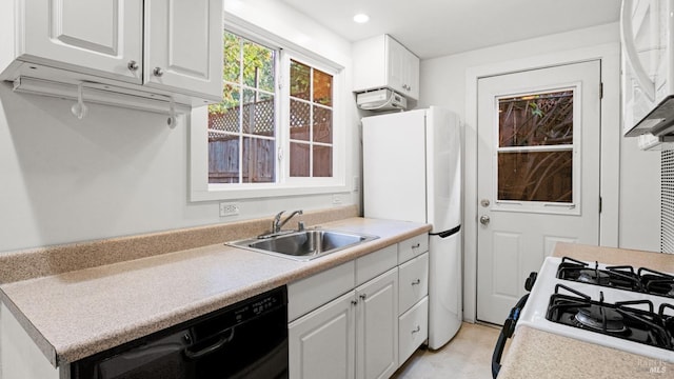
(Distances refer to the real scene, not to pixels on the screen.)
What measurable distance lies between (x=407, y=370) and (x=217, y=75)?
2.07 metres

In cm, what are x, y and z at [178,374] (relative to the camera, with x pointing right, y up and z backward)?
(-44, -51, -95)

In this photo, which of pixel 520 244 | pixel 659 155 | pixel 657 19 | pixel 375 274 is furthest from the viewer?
pixel 520 244

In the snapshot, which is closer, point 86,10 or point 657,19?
point 657,19

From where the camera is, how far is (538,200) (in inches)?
109

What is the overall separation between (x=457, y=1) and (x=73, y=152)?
2196mm

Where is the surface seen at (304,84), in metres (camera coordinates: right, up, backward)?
(-0.23, 0.76, -2.51)

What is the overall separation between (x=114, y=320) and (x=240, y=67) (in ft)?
5.14

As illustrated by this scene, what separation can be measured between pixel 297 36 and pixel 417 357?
233 cm

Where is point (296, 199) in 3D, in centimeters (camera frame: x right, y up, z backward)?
(-27, -7, -230)

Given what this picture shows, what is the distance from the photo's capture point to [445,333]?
8.41 ft

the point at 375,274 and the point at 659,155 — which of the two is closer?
the point at 375,274

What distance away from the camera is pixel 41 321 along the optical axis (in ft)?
2.84

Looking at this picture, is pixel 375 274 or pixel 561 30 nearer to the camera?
pixel 375 274

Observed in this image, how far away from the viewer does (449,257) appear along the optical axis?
2.60 metres

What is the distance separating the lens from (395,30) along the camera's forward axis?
2.56m

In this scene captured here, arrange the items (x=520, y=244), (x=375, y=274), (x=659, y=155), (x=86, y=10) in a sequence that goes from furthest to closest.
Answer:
1. (x=520, y=244)
2. (x=659, y=155)
3. (x=375, y=274)
4. (x=86, y=10)

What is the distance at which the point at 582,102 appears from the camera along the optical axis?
2562 mm

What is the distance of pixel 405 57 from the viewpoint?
291 cm

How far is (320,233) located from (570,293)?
1.38 meters

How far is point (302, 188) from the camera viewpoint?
2.33 m

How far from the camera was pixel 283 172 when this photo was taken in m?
2.29

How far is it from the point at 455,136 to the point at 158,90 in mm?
2110
